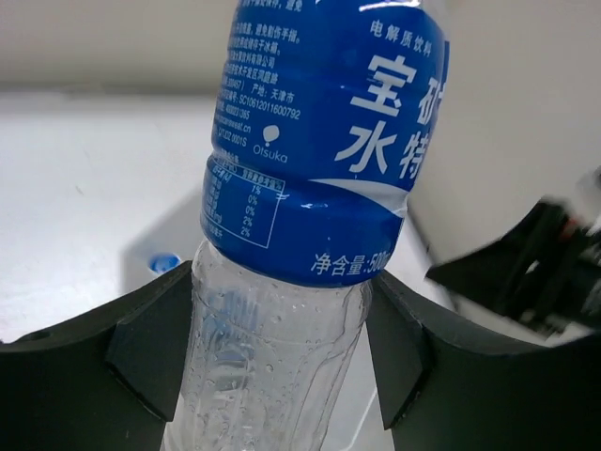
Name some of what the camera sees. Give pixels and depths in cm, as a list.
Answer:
- bottle [300, 226]: 9.4 cm

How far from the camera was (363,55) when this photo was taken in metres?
0.081

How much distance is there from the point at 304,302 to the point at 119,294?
0.472 meters

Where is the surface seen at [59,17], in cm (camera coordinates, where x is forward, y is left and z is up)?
(47.9, 30.7, 27.8)

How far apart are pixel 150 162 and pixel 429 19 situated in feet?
1.970

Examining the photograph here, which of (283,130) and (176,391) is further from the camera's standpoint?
(176,391)

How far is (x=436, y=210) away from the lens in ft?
2.801

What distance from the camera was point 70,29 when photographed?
499 mm

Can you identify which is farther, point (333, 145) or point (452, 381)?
point (333, 145)

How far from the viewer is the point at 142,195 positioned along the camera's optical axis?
583 mm

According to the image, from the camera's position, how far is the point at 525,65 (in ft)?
2.126

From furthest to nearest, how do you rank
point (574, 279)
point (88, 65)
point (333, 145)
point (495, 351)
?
point (88, 65) → point (574, 279) → point (333, 145) → point (495, 351)

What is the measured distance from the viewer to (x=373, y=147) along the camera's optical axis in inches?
3.55

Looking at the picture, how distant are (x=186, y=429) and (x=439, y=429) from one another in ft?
0.300

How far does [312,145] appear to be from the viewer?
0.089 m

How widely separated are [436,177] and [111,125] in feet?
2.206

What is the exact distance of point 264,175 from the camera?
0.095 m

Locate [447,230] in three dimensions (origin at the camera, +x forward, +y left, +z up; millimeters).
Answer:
(838, -351, -4)
